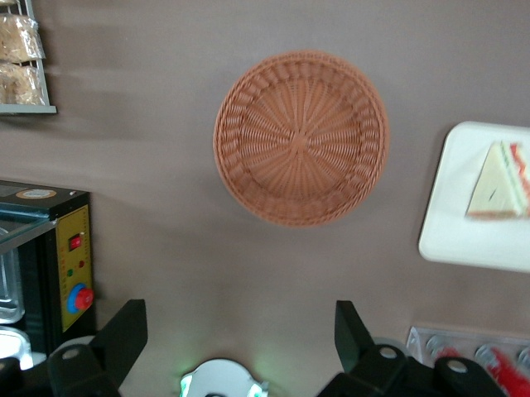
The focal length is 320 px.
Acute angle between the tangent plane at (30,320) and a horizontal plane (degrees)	4
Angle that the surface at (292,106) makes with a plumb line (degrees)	88
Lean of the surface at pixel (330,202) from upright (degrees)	41
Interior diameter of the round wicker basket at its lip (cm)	27.5
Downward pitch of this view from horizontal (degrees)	74
